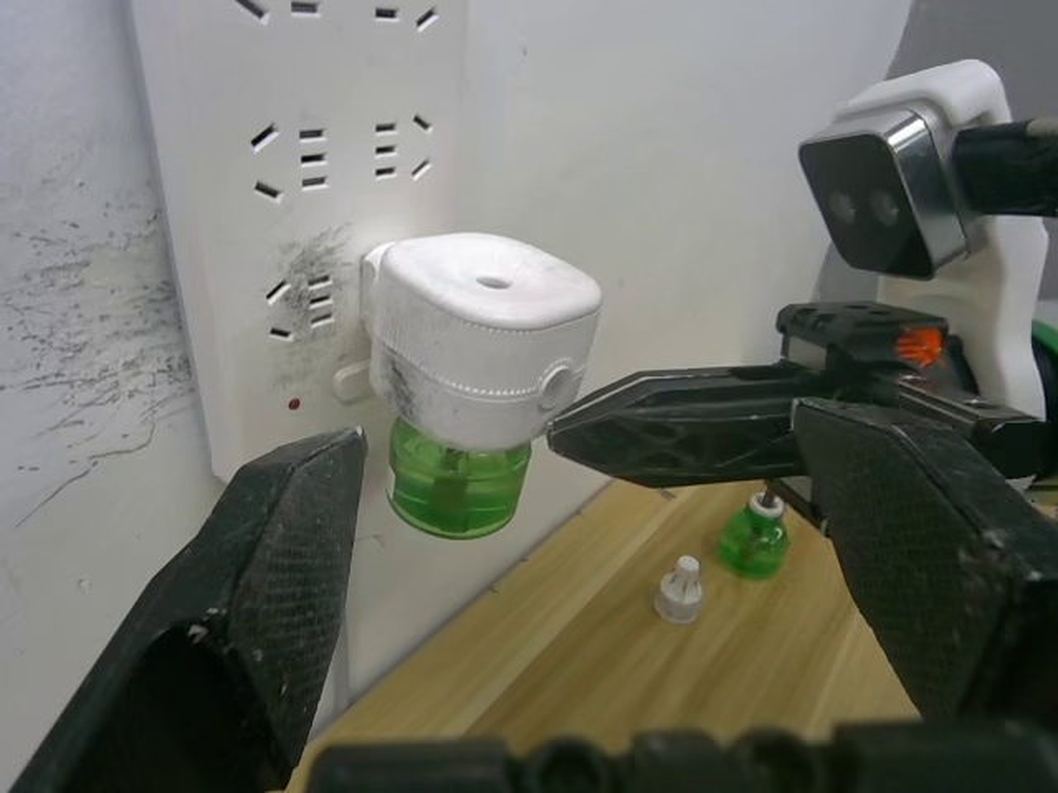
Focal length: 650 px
How broad is the small white cap? Reply in plain English.
=> That'd be about 2.7 centimeters.
Depth of the small white cap from the viewer? Reply in plain English.
=> The camera is 40.9 centimeters from the small white cap.
